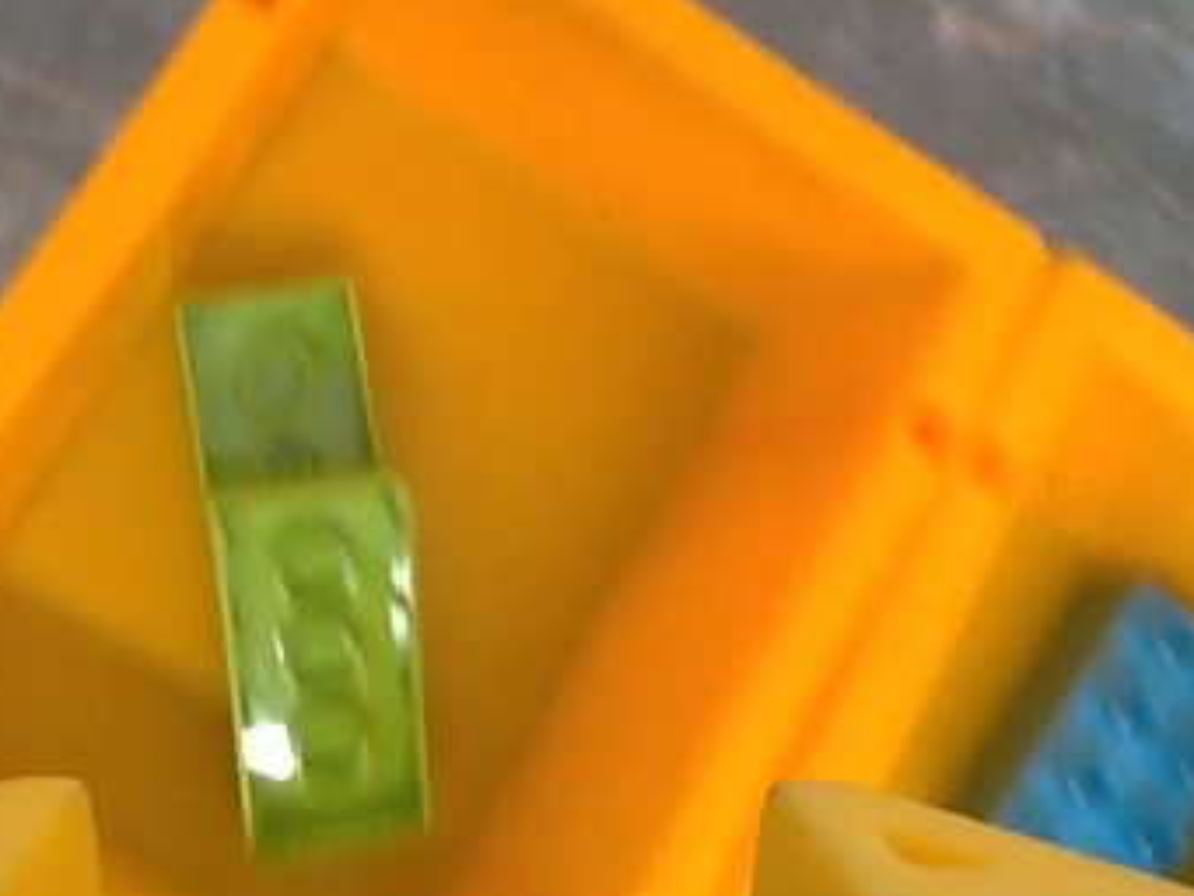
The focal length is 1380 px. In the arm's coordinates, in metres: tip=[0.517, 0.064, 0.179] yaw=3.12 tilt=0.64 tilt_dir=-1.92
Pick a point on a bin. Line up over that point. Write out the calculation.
Bin: pixel (670, 19)
Going straight down, the gripper lands at: (242, 675)
Gap right in the image ≈ 0.055 m
Gap up in the image ≈ 0.094 m
Image right, in the arm's axes = (cos(yaw), sin(yaw)) = (cos(3.12), sin(3.12)) = (-1.000, 0.022)
Image up, in the arm's axes = (-sin(yaw), cos(yaw)) = (-0.022, -1.000)
Move = gap right · image right + gap up · image up = 0.055 · (-1.000, 0.022) + 0.094 · (-0.022, -1.000) = (-0.057, -0.093) m
Goal = tip + move = (0.517, 0.064) + (-0.057, -0.093) = (0.460, -0.029) m
Length of the move = √((-0.057)² + (-0.093)²) = 0.109 m
Lined up before moving (within 0.02 m)? 0.109 ≥ 0.02, so no
